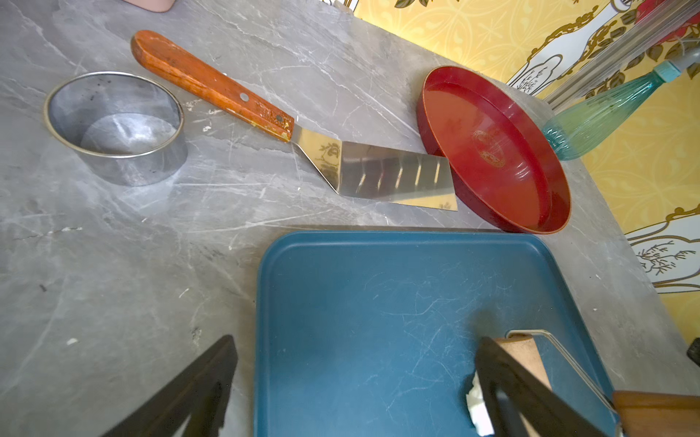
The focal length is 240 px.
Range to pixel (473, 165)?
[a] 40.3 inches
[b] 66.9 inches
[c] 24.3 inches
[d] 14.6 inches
[d]

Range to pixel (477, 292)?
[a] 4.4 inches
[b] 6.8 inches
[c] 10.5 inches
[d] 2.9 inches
[c]

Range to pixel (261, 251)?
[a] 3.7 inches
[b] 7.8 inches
[b]

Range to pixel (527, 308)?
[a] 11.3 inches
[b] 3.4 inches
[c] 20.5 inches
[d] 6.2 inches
[a]

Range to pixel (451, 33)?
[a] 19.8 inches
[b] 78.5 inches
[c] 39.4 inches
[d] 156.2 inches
[a]

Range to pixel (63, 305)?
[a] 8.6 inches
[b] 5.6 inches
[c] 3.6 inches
[b]

